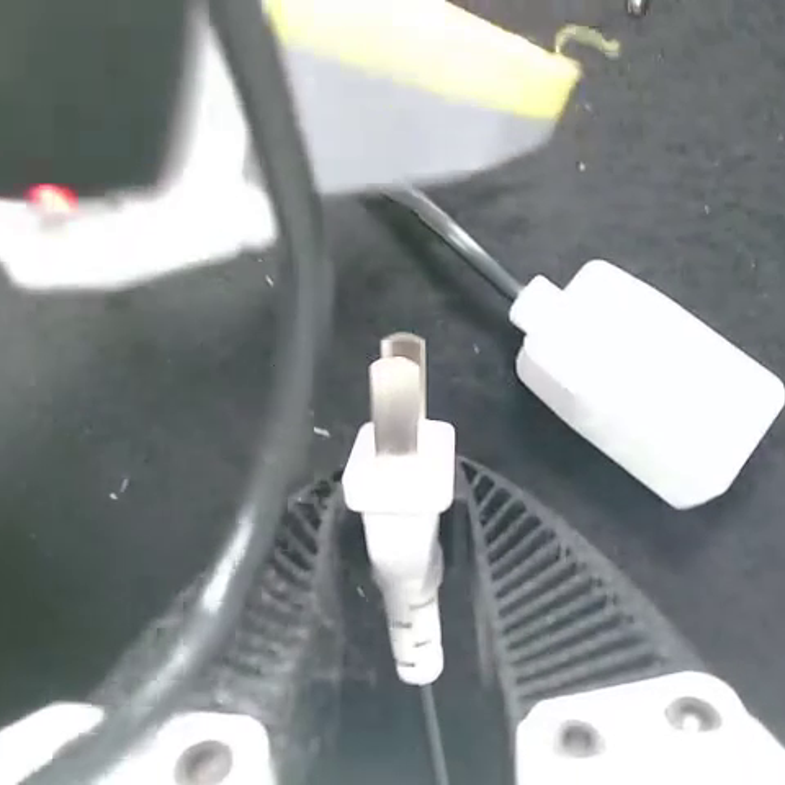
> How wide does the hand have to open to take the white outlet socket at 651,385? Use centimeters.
approximately 3.3cm
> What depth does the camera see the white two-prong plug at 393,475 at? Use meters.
approximately 0.108m
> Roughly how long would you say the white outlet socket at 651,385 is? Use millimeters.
approximately 56mm
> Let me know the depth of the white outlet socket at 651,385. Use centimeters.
approximately 14.4cm
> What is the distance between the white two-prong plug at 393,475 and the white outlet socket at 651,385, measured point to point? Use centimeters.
approximately 6.1cm
